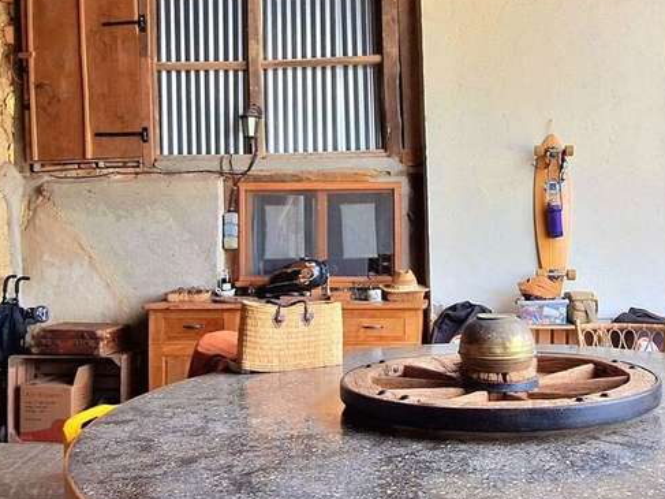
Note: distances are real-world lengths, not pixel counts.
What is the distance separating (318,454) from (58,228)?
4.63 meters

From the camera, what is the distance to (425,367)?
84.6 inches

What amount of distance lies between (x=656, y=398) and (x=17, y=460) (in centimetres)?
421

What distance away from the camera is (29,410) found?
17.0 feet

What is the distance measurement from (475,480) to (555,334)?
3.38 meters

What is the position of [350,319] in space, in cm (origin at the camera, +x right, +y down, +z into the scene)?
(15, 48, 485)

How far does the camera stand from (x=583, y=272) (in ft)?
15.4

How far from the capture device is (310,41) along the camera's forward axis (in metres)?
5.37

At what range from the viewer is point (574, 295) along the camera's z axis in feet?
14.7

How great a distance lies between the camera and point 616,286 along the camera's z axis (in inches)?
184

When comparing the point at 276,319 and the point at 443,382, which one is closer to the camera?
the point at 443,382

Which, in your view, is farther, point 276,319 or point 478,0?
point 478,0

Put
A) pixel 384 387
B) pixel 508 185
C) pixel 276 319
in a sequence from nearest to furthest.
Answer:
1. pixel 384 387
2. pixel 276 319
3. pixel 508 185

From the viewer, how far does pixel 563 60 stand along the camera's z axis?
15.5 feet

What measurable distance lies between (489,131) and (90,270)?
10.3ft

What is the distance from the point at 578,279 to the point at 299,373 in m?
2.94

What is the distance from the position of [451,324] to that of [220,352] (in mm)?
1742

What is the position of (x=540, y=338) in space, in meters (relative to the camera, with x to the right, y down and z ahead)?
(1.40, 0.59, 4.55)

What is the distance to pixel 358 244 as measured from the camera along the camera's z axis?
5.29 m

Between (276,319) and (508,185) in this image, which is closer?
(276,319)

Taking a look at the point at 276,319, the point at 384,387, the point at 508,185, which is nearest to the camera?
the point at 384,387

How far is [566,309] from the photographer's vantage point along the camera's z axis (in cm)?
449

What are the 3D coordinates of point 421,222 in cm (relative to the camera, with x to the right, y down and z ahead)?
(69, -21, 519)
